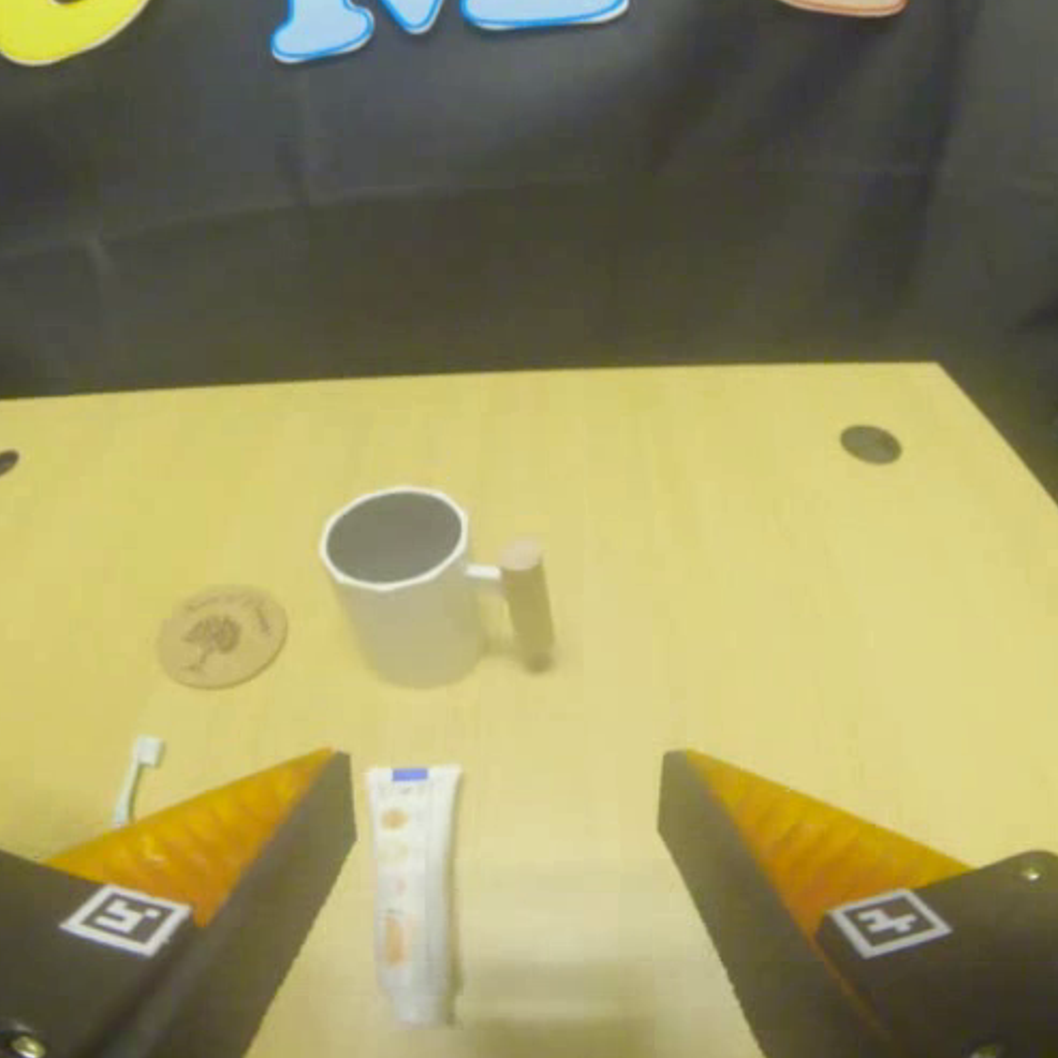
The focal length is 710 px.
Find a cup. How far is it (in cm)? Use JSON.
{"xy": [395, 533], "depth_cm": 37.1}
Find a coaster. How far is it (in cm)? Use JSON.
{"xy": [224, 636], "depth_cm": 41.0}
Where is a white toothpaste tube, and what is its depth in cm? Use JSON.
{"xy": [415, 790], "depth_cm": 31.8}
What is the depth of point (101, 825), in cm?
29.1
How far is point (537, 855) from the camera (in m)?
0.286
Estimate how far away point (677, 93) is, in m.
0.511
